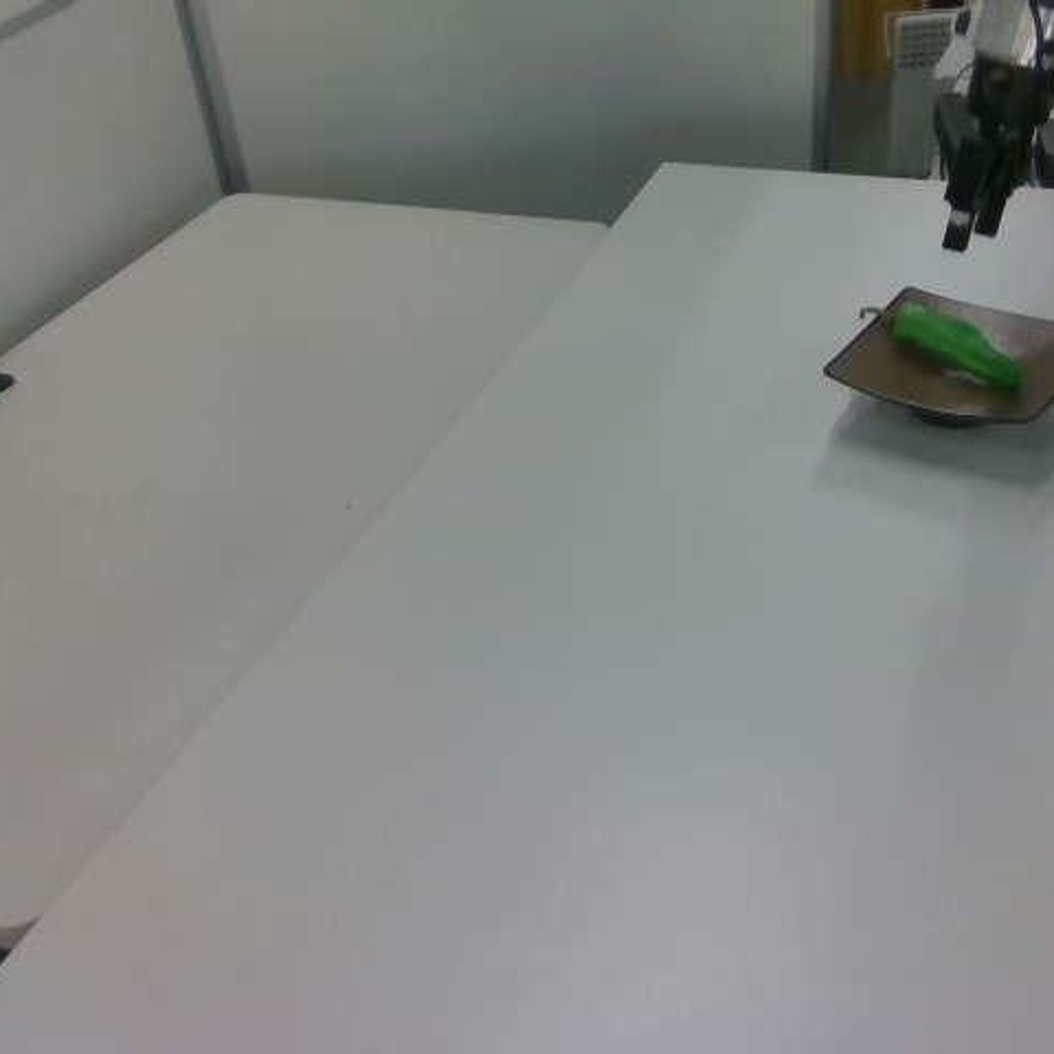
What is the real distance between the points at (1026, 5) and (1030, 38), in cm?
2.7
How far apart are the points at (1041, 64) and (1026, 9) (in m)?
0.053
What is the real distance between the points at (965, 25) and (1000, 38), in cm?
7.9
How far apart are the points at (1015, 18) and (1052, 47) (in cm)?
4.0
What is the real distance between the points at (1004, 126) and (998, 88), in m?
0.033
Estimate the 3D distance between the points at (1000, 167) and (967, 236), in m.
0.065
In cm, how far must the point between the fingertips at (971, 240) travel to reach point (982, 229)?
4.4
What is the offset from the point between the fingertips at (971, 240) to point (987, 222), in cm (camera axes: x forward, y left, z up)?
3.0, -2.3, 2.3
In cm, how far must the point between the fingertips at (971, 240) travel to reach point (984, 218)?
4.6
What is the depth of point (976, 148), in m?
1.167
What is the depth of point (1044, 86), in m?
1.165
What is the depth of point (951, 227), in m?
1.213
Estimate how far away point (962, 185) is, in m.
1.205
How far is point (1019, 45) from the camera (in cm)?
114.4
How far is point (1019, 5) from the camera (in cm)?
113.2
